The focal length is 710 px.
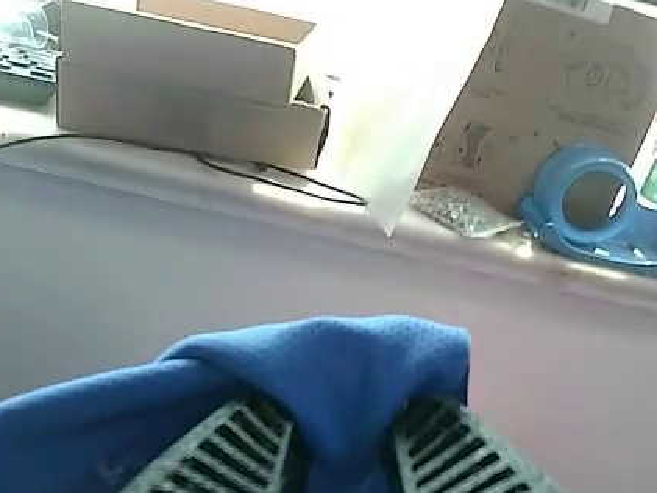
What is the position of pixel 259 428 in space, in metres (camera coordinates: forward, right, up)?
(0.110, -0.010, -0.028)

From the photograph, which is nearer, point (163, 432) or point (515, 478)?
point (515, 478)

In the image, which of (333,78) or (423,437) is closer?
(423,437)

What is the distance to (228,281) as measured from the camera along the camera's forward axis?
55.3 cm

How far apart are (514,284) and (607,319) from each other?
84 millimetres

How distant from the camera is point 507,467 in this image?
95mm

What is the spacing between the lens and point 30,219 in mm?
541

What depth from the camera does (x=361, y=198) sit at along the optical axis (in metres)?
0.523

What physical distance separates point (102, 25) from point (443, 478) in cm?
46.8

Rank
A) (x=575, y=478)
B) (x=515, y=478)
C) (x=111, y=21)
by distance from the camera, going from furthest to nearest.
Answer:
1. (x=575, y=478)
2. (x=111, y=21)
3. (x=515, y=478)

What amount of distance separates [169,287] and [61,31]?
19.6 cm

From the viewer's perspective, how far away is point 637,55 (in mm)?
521

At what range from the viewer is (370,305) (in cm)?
55.7

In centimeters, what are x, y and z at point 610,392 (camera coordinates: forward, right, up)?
(58.7, 23.9, -12.4)

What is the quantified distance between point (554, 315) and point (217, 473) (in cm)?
49.5

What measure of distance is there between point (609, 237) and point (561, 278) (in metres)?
0.061

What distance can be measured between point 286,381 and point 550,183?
472 mm

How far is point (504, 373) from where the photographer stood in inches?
22.97

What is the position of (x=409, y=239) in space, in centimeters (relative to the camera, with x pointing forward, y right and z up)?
(52.3, 6.0, 0.5)

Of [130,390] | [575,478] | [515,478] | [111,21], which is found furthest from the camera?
[575,478]

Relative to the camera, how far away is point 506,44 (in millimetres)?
524

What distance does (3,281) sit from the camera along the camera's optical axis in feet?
1.857
